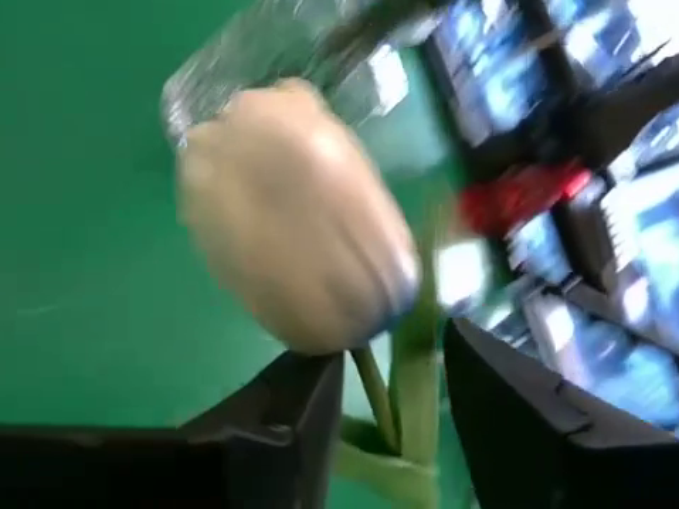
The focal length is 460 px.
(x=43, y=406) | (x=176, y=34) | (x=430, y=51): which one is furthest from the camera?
(x=430, y=51)

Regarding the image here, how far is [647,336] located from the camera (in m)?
0.483

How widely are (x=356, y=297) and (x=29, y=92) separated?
143mm

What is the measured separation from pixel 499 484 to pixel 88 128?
0.562 ft

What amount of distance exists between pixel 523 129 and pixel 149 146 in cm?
42.2

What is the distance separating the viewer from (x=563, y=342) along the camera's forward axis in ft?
1.708

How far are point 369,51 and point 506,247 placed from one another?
410 millimetres

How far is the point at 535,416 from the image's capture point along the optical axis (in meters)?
0.063

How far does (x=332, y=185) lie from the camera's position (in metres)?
0.078

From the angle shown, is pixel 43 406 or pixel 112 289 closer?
pixel 43 406

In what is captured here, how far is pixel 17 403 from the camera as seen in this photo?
0.122m

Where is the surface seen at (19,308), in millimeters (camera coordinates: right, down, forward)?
(-92, 15, 130)

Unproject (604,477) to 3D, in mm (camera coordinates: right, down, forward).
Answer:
(29, 24, 49)

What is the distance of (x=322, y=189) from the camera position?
0.078m

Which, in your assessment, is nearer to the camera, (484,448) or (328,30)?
(484,448)

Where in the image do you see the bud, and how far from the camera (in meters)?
(292, 241), 0.078 meters

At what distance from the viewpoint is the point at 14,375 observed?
124 millimetres

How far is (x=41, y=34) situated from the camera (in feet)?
0.536
